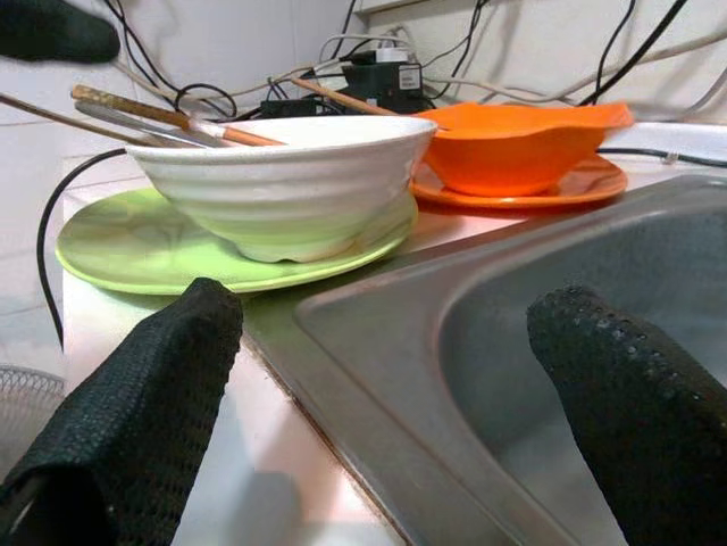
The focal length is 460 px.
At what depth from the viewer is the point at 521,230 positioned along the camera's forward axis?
0.956ft

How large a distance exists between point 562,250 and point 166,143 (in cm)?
24.1

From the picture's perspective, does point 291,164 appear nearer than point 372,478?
No

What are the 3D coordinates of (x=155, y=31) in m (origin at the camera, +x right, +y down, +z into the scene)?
(-0.322, -0.365, 0.702)

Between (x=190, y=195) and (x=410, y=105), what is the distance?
596 mm

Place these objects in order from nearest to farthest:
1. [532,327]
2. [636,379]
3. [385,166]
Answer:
1. [636,379]
2. [532,327]
3. [385,166]

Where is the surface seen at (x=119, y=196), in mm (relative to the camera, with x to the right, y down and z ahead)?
(-185, -54, 345)

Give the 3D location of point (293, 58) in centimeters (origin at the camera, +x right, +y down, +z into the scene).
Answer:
(-12.4, -37.2, 81.0)

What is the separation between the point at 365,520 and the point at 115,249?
0.225 meters

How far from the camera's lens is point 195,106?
2.505 feet

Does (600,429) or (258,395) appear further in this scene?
(258,395)

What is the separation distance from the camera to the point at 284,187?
0.610 ft

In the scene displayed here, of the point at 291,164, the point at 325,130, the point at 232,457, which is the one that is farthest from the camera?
the point at 325,130

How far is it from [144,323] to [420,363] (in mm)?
108

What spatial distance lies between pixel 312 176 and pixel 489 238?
0.139m

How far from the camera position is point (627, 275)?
325 mm

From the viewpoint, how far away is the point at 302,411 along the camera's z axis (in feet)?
0.457

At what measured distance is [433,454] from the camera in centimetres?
12.1

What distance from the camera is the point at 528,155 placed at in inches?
12.09

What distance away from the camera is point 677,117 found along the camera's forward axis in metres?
0.475

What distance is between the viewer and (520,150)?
304mm

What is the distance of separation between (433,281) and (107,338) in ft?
0.484

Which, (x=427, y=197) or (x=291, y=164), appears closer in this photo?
(x=291, y=164)
